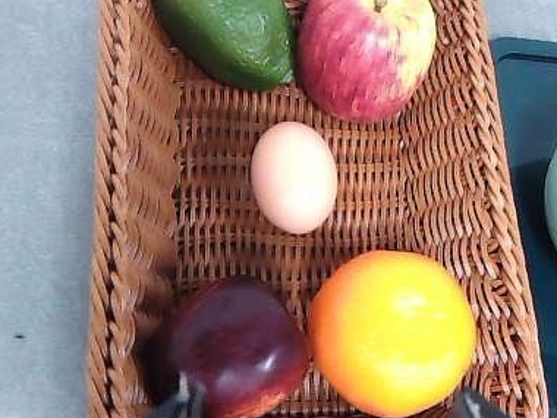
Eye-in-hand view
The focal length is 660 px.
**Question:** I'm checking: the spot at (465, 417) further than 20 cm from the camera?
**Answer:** No.

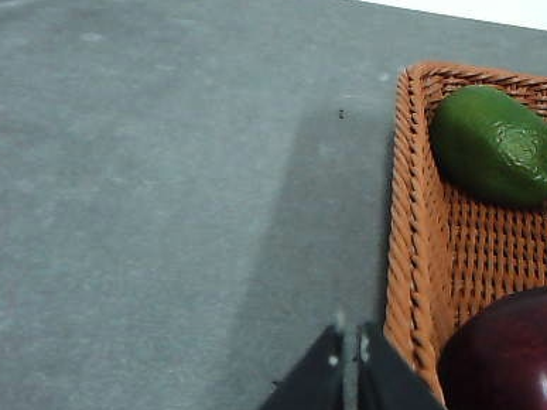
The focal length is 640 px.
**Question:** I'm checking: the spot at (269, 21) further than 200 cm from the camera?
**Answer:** No.

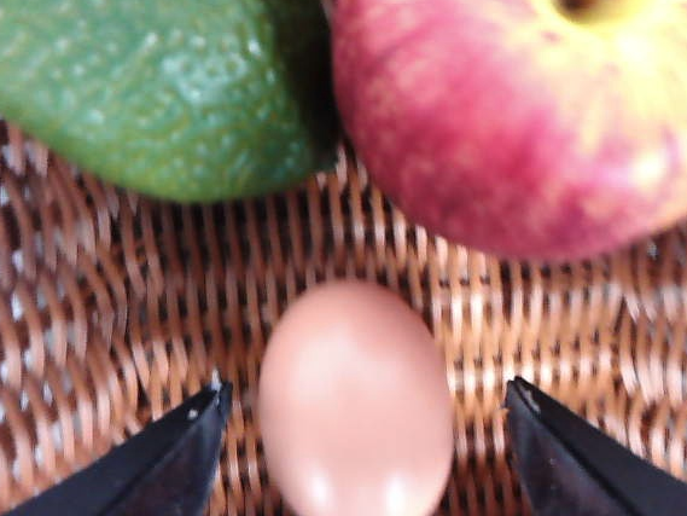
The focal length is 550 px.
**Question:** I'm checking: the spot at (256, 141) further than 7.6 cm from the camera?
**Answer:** Yes.

